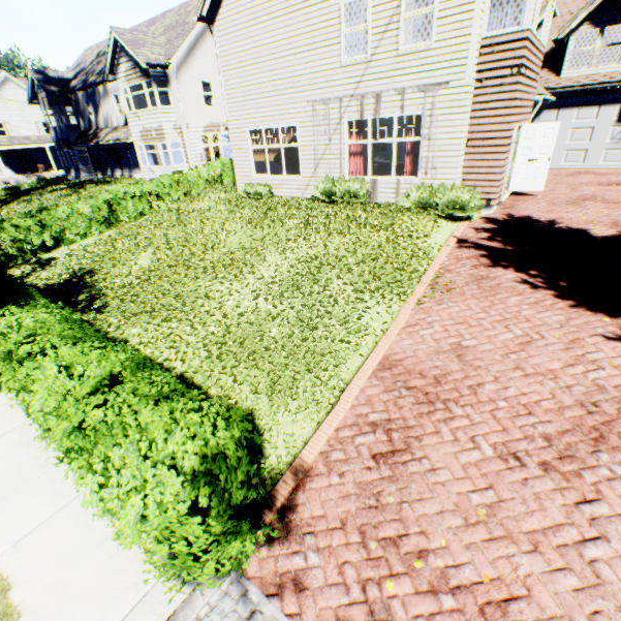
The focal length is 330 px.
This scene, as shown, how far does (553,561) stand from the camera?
3.34 m

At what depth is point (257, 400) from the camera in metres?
5.48

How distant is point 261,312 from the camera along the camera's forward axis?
24.8ft

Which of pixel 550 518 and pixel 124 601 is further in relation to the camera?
pixel 550 518

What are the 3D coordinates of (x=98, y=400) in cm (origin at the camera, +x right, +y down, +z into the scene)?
(-212, 89, 326)

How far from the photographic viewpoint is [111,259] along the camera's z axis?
11434 mm

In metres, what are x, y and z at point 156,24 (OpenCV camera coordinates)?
(-11.68, -21.69, 24.38)

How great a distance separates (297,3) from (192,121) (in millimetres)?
13647

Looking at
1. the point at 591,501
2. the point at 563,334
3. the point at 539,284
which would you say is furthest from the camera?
the point at 539,284

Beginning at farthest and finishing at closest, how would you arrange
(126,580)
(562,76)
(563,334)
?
(562,76)
(563,334)
(126,580)

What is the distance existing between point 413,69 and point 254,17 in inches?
264

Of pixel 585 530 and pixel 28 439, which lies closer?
pixel 585 530

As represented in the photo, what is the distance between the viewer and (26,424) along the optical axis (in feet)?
17.9

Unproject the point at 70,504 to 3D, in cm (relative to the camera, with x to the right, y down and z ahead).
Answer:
(-305, 247, 418)

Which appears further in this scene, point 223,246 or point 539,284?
point 223,246

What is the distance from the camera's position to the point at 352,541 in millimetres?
3679

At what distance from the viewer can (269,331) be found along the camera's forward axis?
690cm

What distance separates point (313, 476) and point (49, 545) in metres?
3.14

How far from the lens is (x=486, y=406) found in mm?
4870

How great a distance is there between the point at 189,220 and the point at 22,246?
624 centimetres

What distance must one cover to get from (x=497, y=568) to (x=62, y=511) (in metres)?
5.00

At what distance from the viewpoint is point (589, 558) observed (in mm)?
3330

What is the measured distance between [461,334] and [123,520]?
5707mm
